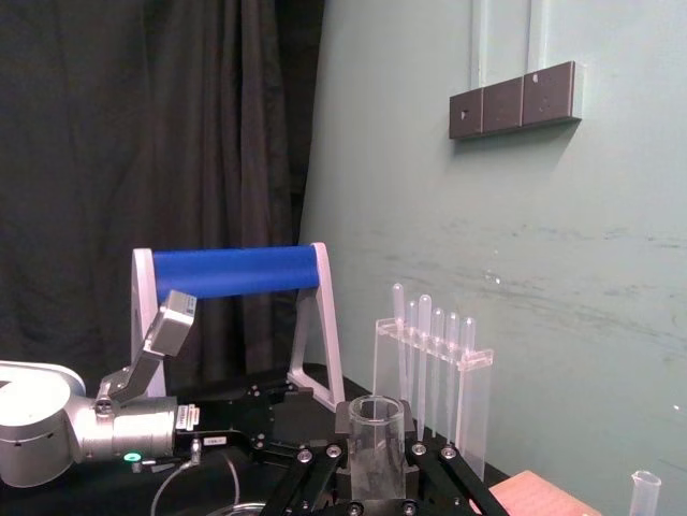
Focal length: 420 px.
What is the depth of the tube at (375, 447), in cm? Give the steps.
Physical size ≈ 1.9 cm
Endpoints: (348, 447), (404, 447)
Size in pixels = 404 - 348 = 56 px
Distance from the camera = focal length * physical size / size in pixels = 420 * 1.9 / 56 = 14.2 cm
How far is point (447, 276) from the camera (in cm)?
97.1
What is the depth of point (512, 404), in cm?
84.0
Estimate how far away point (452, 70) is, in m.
0.921
